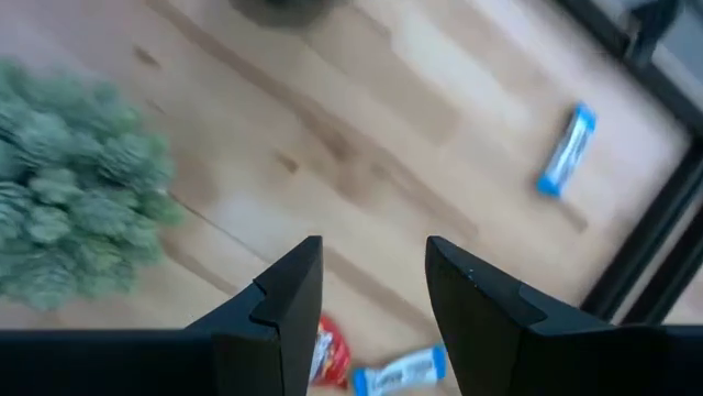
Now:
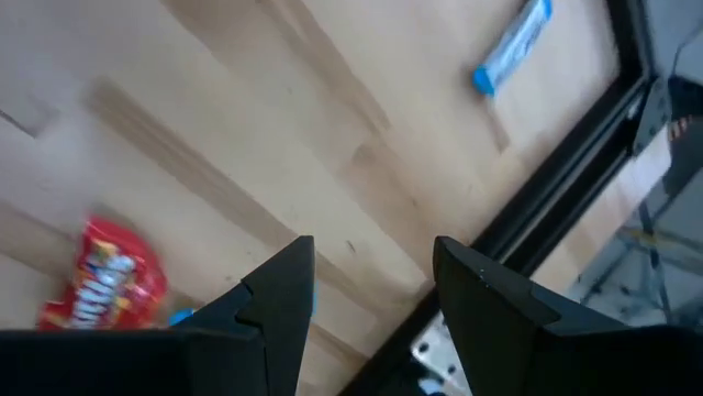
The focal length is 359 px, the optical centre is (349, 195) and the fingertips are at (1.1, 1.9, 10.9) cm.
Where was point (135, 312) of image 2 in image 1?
[334, 369]
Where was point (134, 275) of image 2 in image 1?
[332, 345]
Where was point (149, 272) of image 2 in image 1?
[340, 343]
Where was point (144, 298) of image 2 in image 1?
[338, 360]
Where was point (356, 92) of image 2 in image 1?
[451, 214]
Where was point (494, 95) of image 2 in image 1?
[559, 194]
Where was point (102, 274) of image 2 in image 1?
[317, 345]
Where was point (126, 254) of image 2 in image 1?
[328, 333]
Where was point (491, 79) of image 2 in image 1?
[552, 184]
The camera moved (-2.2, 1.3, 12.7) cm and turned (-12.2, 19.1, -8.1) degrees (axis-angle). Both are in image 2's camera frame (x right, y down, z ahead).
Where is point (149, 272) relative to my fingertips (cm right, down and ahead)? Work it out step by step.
Same point in image 1: (340, 343)
Lens distortion: small
Corrected for the turn = (340, 343) rotated by (12.2, -19.1, 8.1) degrees = (203, 255)
Shift in x = 203 − 149 = 54 px
Pixels from centre = 203 − 349 = -146 px
Depth = (focal length × move right − pixels from centre × move ahead) / shift = (359 × (-2.2) − (-146) × 12.7) / 54 = (-789.8 − (-1854.2)) / 54 = 1064.4 / 54 = 19.7 cm
Right of the camera = (x − centre x) × depth / focal length = (149 − 349) × 19.7 / 359 = -11.0 cm
Down from the camera = (y − centre y) × depth / focal length = (272 − 195) × 19.7 / 359 = 4.2 cm
Offset = (right, down, depth) − fingertips = (-11.0, 4.2, 19.7) − (1.1, 1.9, 10.9) = (-12.1, 2.3, 8.8) cm
Between the fingers? no
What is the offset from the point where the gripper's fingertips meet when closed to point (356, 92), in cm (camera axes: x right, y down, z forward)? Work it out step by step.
Same point in image 1: (451, 214)
Lens distortion: small
Corrected for the turn = (451, 214) rotated by (12.2, -19.1, 8.1) degrees = (331, 143)
Shift in y = 143 − 92 = 51 px
Pixels from centre = 143 − 195 = -52 px
Depth = (focal length × move down − pixels from centre × move ahead) / shift = (359 × 1.3 − (-52) × 12.7) / 51 = (466.7 − (-660.4)) / 51 = 1127.1 / 51 = 22.1 cm
Right of the camera = (x − centre x) × depth / focal length = (356 − 349) × 22.1 / 359 = 0.4 cm
Down from the camera = (y − centre y) × depth / focal length = (92 − 195) × 22.1 / 359 = -6.3 cm
Offset = (right, down, depth) − fingertips = (0.4, -6.3, 22.1) − (1.1, 1.9, 10.9) = (-0.7, -8.2, 11.2) cm
Between the fingers? no
